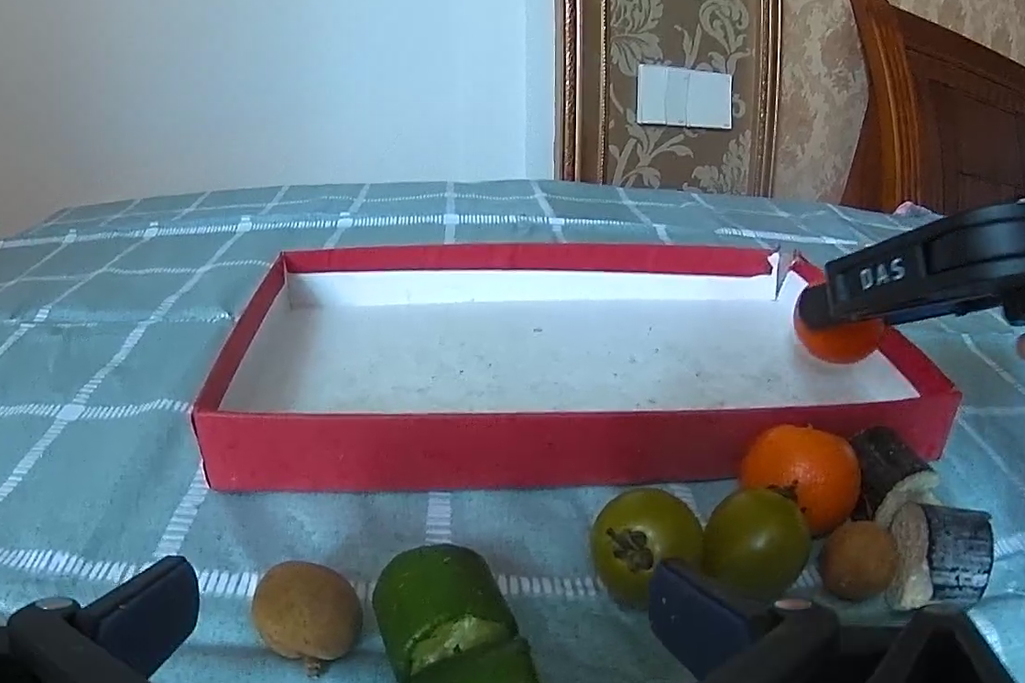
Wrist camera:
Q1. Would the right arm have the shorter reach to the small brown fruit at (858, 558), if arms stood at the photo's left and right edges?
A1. Yes.

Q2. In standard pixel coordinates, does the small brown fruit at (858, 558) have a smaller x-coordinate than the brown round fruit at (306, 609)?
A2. No.

